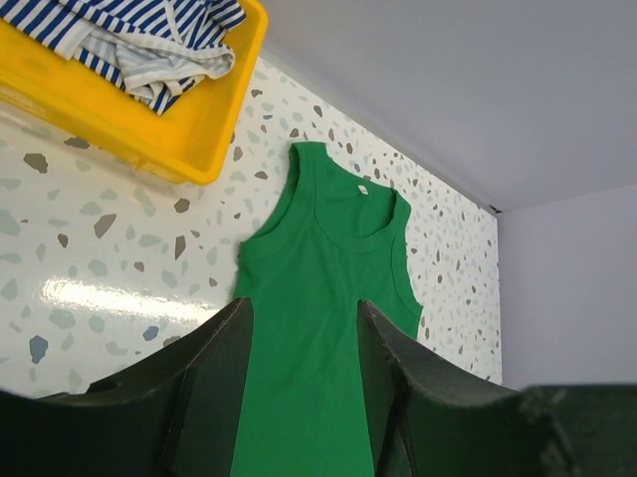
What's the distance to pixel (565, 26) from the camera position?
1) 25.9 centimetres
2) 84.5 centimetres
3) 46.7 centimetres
3) 46.7 centimetres

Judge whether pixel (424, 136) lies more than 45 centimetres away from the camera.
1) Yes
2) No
1) Yes

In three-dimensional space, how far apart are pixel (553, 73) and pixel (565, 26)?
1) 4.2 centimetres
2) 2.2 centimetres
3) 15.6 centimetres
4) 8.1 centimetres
4) 8.1 centimetres

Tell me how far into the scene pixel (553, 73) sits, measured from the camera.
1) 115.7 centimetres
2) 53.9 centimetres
2) 53.9 centimetres

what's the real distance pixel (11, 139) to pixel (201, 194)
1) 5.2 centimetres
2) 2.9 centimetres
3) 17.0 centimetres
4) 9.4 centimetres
3) 17.0 centimetres

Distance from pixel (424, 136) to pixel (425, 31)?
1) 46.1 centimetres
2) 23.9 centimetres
2) 23.9 centimetres

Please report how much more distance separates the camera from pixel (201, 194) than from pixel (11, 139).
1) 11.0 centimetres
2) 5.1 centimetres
1) 11.0 centimetres

